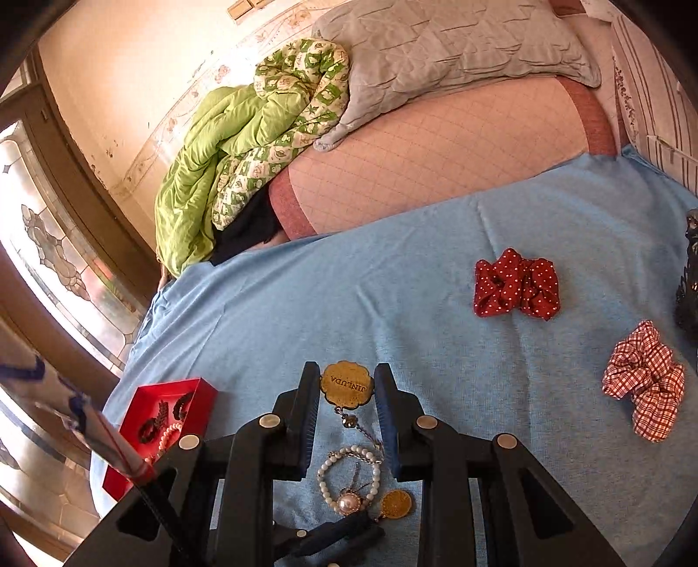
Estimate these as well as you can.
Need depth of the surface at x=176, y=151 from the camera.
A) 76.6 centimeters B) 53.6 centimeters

A

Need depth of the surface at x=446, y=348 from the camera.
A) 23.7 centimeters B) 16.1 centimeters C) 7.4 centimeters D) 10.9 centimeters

A

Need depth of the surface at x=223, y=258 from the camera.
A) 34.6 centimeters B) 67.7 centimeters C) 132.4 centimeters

B

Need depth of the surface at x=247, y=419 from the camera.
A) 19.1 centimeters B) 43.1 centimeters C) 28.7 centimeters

C

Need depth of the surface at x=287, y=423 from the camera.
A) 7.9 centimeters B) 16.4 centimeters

A

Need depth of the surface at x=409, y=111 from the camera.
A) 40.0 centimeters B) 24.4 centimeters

A

